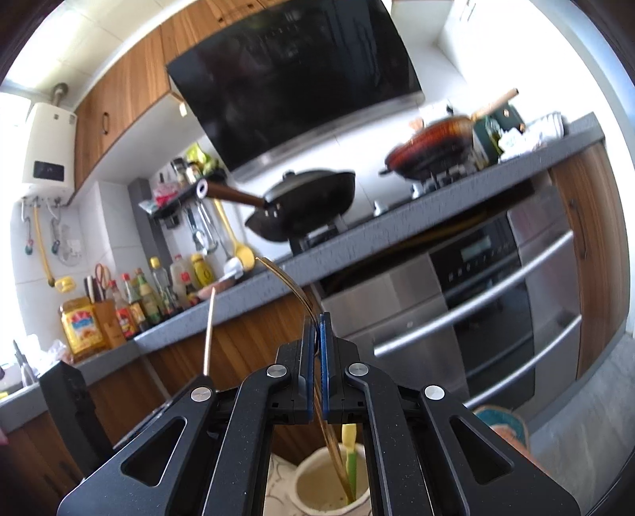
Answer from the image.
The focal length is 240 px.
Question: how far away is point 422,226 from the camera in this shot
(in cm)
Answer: 34.6 centimetres

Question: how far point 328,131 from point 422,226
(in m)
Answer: 0.695 metres

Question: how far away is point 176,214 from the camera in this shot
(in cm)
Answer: 98.3 centimetres

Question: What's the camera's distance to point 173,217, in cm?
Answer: 98.2 centimetres

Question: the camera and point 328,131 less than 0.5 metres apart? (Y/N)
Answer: N

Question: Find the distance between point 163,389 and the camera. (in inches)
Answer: 18.3 inches

